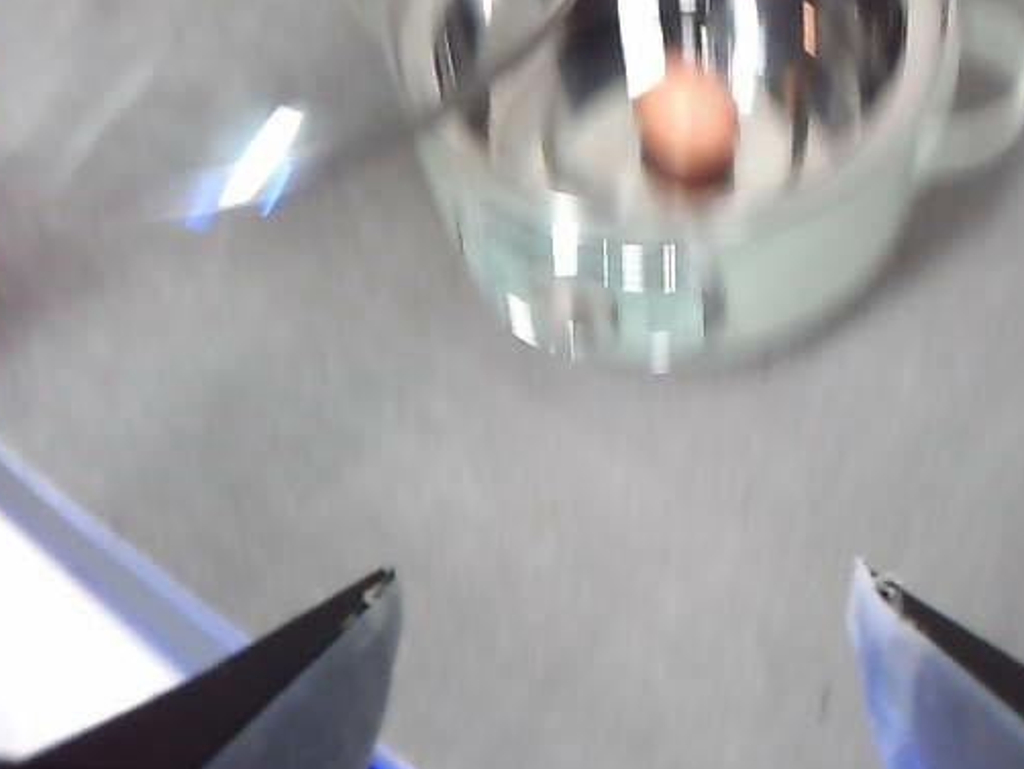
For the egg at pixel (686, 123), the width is 5 centimeters.
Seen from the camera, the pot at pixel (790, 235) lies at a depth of 36 centimeters.
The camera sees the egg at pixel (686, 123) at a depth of 47 centimeters.
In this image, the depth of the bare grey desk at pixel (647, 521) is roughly 44 centimeters.
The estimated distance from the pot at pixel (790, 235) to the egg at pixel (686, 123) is 14 centimeters.
